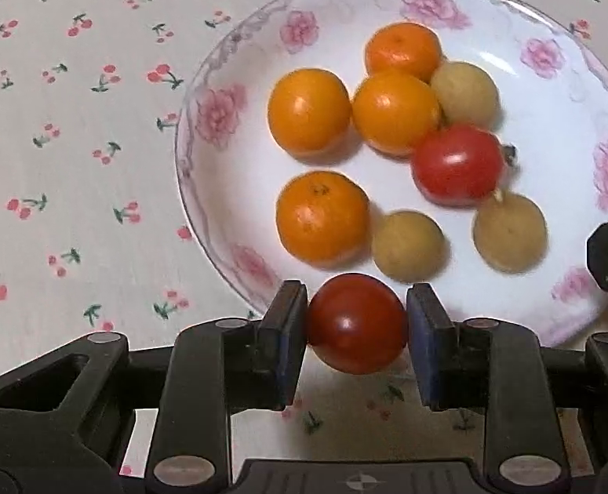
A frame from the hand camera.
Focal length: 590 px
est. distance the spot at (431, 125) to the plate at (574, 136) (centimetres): 6.9
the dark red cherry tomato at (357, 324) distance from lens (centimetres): 14.3
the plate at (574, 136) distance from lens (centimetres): 23.6
